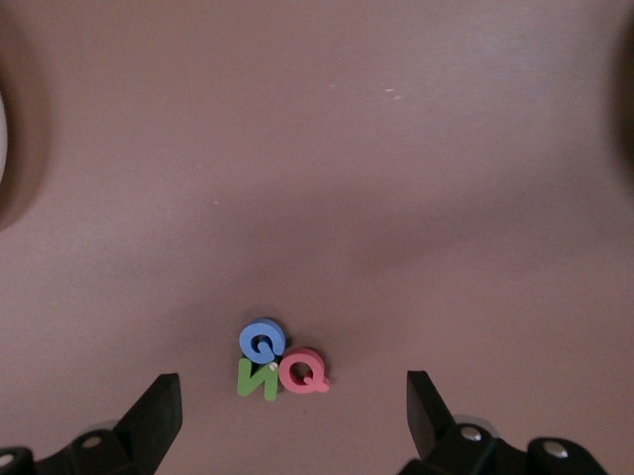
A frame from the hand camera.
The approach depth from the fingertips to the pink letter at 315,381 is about 0.10 m.
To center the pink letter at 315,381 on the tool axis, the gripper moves 0.01 m to the right and 0.05 m down.
